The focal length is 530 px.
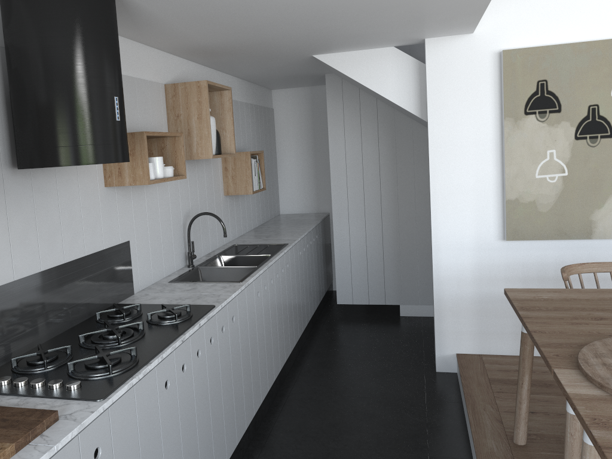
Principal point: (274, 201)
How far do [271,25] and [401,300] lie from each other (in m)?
3.04

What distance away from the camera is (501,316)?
356 centimetres

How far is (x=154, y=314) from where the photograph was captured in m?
2.43

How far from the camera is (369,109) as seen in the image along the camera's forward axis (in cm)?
481

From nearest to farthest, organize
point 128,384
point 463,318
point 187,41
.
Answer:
1. point 128,384
2. point 187,41
3. point 463,318

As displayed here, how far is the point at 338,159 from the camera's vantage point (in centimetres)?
493

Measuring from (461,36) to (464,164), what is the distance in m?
0.84

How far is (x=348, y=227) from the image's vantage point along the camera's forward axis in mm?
4977

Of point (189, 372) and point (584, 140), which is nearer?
point (189, 372)

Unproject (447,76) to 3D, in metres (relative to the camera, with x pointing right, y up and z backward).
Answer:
(1.13, 0.82, -3.48)

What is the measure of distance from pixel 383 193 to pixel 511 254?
1.53 metres

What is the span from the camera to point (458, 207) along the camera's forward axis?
3.56 metres

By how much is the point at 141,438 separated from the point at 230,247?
235 centimetres

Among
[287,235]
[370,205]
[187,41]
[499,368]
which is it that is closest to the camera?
[187,41]

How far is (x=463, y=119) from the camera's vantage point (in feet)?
11.4

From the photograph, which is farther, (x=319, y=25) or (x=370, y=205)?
(x=370, y=205)

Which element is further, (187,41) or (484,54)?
(484,54)

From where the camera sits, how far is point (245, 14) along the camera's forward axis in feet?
8.47

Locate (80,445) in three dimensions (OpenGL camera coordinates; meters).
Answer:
(-0.55, -0.69, -1.49)

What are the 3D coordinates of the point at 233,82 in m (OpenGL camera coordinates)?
(-0.37, 1.04, -4.64)

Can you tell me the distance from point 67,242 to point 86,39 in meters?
0.92

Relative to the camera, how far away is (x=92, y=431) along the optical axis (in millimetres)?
1546

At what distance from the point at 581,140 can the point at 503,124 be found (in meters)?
0.46
